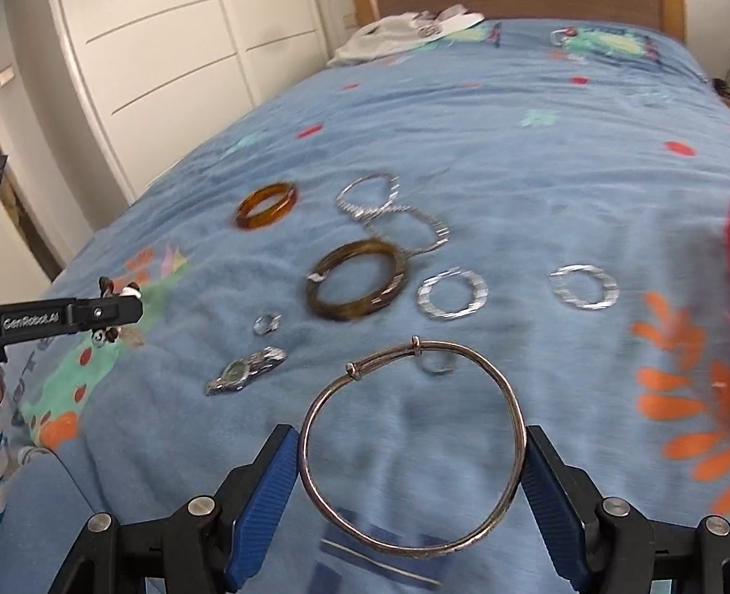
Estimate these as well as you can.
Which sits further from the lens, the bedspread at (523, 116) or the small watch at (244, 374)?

bedspread

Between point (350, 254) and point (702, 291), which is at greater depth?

point (350, 254)

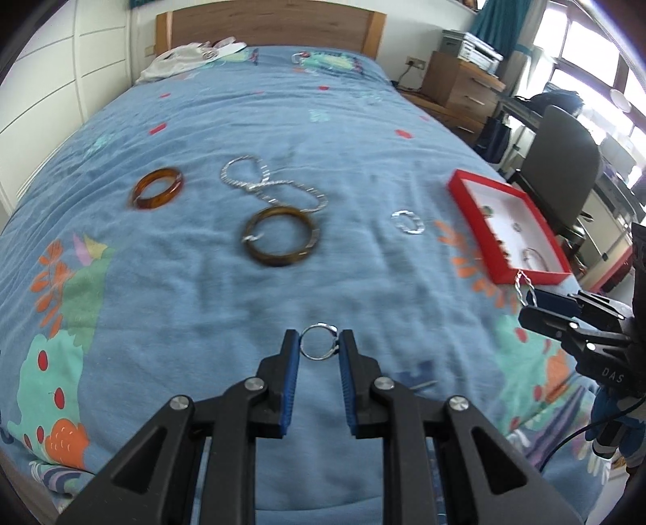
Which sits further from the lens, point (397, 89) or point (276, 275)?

point (397, 89)

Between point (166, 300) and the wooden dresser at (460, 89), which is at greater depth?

wooden dresser at (460, 89)

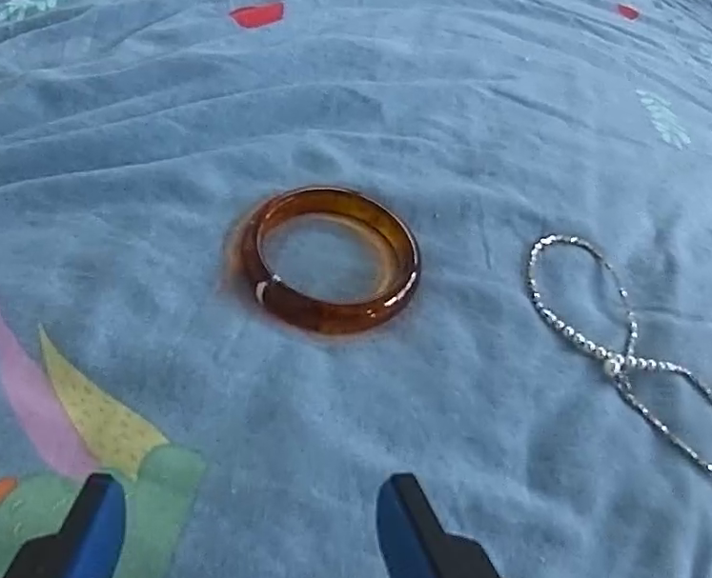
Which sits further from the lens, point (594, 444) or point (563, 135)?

point (563, 135)

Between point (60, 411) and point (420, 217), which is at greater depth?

point (420, 217)

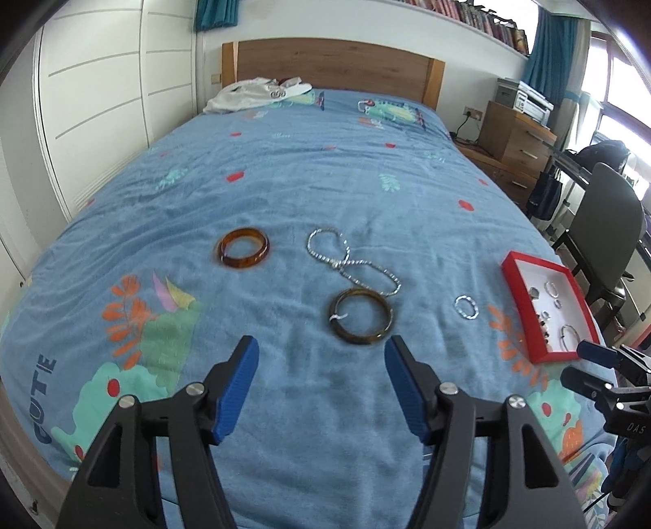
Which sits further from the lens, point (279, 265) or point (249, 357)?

point (279, 265)

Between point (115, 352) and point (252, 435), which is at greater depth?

point (115, 352)

